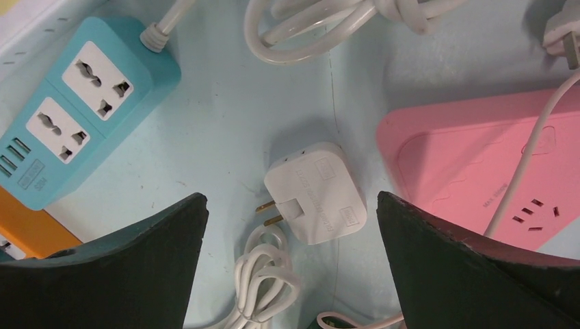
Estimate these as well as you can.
**If the camera image were flipped horizontally, on which side of the pink power strip at x=452, y=144 would the white plug at x=308, y=181 appear, right or left?
A. left
B. right**
B

**Trimming a strip off just one side edge, which side, left or right, would you crop to cut out the white plug at x=308, y=181 but keep the pink power strip at x=452, y=144?
A. right
B. left**
B

